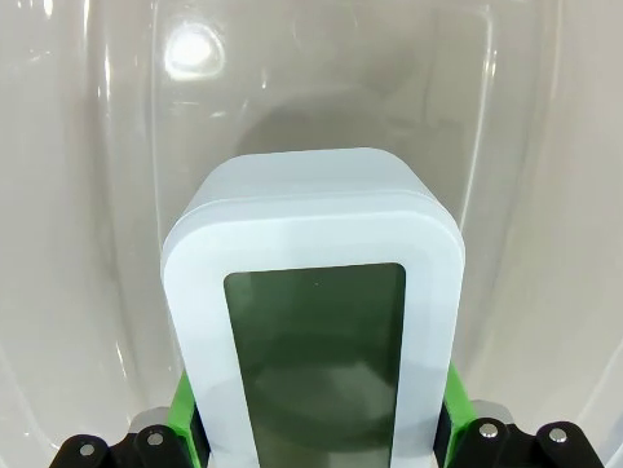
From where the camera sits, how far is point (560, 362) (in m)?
0.201

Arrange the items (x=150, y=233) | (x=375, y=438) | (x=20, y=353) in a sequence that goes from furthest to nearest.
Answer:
(x=20, y=353), (x=150, y=233), (x=375, y=438)

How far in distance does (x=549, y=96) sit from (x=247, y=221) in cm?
12.0

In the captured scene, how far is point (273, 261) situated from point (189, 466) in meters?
0.048

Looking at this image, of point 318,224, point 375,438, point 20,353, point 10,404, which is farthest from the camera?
point 10,404

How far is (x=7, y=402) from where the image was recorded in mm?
233

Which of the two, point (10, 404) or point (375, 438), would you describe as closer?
point (375, 438)

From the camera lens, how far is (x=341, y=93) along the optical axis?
0.499ft

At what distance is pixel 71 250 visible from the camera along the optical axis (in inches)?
7.13

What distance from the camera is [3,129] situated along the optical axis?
15.5cm

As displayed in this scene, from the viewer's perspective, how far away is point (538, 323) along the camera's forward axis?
0.189 metres

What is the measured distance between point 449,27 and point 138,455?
152 millimetres

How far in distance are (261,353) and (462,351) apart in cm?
13.4

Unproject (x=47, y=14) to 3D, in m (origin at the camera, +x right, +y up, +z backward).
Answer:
(-0.093, 0.077, -0.135)

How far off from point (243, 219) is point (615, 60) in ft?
0.473

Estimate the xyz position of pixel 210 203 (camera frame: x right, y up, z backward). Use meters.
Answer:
(-0.020, 0.006, -0.092)

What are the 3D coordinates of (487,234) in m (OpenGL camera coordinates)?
(0.069, 0.000, -0.176)

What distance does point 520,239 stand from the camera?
0.173 metres

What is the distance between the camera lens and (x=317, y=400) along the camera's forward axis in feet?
0.348

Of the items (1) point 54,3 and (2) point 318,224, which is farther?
(1) point 54,3

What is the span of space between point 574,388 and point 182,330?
21.0cm

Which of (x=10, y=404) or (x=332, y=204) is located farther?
(x=10, y=404)

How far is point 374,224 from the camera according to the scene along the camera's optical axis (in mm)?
88
